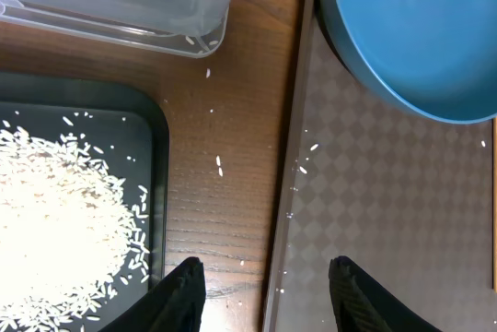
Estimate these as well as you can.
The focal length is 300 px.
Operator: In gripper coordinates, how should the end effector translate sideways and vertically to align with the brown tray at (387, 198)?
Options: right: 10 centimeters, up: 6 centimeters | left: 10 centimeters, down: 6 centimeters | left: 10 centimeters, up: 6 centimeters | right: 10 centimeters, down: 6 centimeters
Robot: right: 10 centimeters, down: 6 centimeters
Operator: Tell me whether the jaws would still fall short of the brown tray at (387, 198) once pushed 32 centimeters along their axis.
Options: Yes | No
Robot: No
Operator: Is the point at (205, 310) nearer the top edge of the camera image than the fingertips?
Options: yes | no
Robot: no
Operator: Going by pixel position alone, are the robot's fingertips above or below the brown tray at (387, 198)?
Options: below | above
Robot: below
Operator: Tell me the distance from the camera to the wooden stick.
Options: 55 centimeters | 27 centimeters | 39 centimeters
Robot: 27 centimeters
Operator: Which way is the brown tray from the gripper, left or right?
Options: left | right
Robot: right
